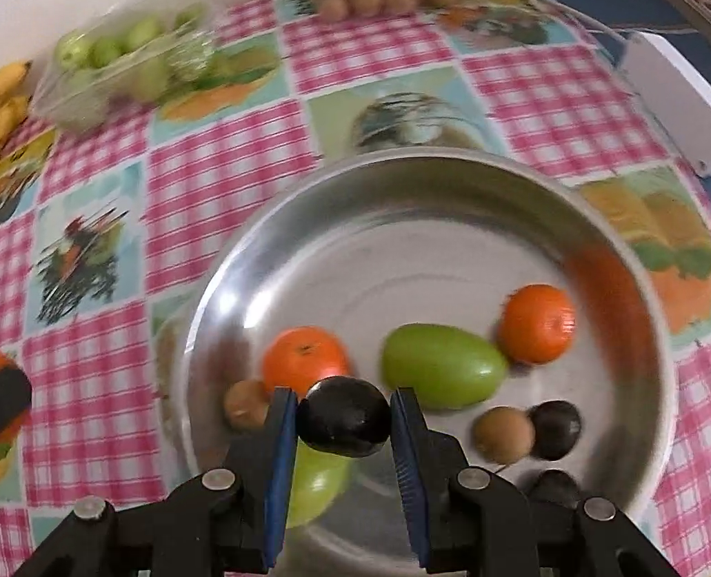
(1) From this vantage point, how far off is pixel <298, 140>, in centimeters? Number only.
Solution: 27.1
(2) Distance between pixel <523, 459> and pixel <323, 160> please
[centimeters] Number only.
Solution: 20.9
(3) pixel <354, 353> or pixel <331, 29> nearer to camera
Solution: pixel <354, 353>
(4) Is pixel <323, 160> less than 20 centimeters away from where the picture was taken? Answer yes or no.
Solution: No.
